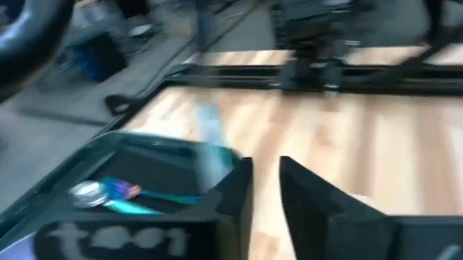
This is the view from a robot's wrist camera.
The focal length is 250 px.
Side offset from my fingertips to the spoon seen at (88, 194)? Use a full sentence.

The arm's lateral step to align the jaws with the spoon seen at (88, 194) is 244mm left.

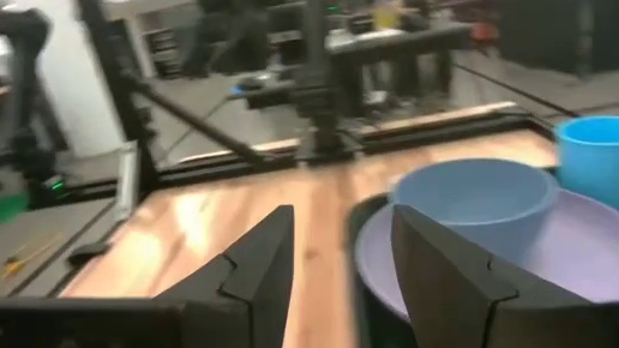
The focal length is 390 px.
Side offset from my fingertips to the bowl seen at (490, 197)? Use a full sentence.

The arm's lateral step to align the jaws with the bowl seen at (490, 197) is 191mm right.

